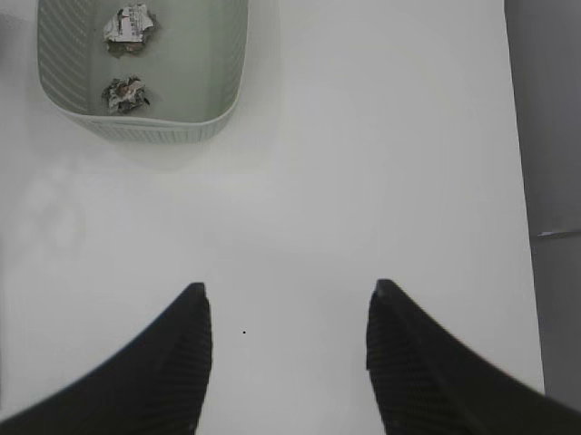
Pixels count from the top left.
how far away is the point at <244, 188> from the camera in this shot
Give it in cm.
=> roughly 43.2 cm
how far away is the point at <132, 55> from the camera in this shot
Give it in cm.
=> roughly 43.5 cm
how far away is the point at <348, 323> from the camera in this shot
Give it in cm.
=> roughly 42.7 cm
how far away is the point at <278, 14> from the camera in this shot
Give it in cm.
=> roughly 46.8 cm
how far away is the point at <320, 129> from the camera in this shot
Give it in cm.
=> roughly 45.4 cm
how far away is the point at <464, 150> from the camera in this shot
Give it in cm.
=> roughly 47.7 cm
